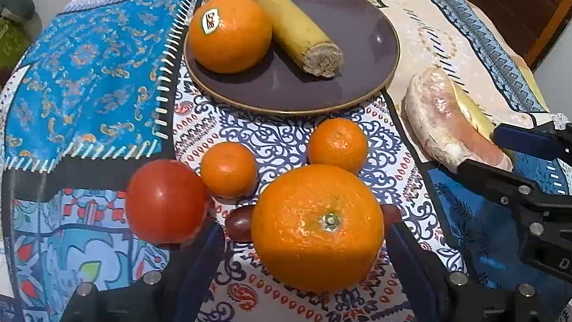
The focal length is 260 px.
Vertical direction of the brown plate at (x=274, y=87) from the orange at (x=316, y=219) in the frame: up
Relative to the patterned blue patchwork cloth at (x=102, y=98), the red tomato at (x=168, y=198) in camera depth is closer.
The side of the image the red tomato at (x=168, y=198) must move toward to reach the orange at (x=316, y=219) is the right.
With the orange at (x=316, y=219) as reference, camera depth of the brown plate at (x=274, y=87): farther.
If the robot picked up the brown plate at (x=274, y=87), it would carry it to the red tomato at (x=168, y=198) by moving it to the left in the frame.
